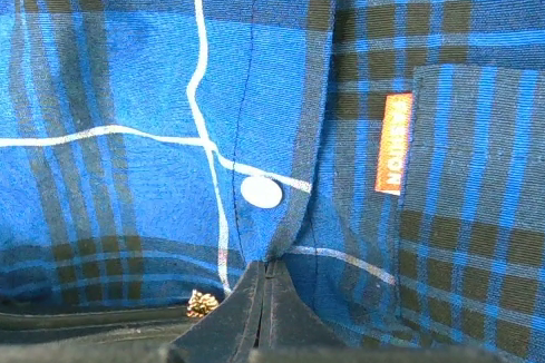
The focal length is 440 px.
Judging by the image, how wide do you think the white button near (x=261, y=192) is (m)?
0.013 metres.
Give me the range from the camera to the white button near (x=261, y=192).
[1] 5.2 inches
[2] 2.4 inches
[1] 5.2 inches
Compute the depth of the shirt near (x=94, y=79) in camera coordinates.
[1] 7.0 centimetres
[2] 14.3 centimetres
[2] 14.3 centimetres
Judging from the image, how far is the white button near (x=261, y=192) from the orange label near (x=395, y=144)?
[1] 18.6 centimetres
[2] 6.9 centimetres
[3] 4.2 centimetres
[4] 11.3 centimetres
[3] 4.2 centimetres
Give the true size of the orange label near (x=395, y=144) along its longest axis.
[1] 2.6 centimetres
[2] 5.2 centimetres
[1] 2.6 centimetres
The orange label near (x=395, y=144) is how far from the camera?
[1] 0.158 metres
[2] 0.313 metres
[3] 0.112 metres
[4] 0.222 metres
[3] 0.112 metres
